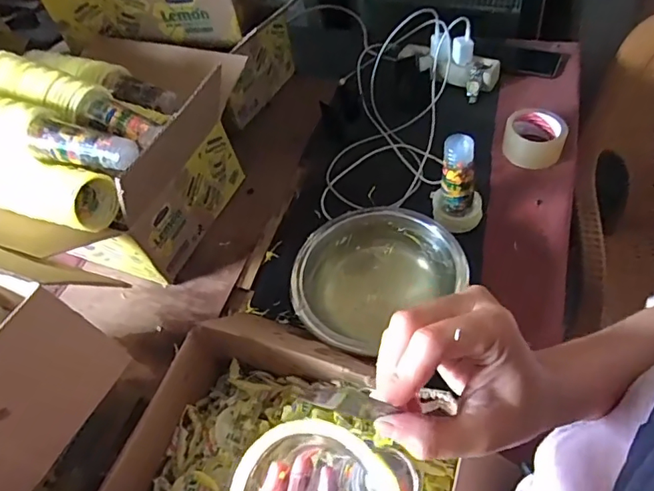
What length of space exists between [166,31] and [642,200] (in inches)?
44.77

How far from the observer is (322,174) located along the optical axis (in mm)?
885

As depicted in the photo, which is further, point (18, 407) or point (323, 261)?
point (323, 261)

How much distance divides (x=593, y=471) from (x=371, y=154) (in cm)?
67.9

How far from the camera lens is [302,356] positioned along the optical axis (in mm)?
541

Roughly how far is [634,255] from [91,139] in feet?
4.09

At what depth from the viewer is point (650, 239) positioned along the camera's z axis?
3.992 ft

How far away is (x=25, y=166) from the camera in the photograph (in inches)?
26.68

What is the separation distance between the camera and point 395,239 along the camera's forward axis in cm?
72.9

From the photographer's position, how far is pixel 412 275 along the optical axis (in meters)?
0.69

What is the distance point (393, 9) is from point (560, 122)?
23.66 inches

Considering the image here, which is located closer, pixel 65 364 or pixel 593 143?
pixel 65 364

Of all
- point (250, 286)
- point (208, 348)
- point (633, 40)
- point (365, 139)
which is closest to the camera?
point (208, 348)

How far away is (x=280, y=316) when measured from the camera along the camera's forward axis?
2.334ft

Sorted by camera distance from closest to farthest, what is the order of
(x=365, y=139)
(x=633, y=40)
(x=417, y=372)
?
(x=417, y=372)
(x=365, y=139)
(x=633, y=40)

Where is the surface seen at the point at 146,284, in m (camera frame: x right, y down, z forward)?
(-0.275, 0.060, 0.795)

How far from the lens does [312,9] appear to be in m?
1.21

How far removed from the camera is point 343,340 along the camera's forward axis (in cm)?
59.9

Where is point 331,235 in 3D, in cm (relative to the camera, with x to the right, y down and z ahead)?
(0.8, -1.4, 72.3)

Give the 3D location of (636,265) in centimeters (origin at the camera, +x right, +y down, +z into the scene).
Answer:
(80.3, 5.1, 124.4)

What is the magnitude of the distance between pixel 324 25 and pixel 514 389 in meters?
1.15

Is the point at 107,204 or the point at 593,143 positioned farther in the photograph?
the point at 593,143

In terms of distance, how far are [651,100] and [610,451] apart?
1097 mm
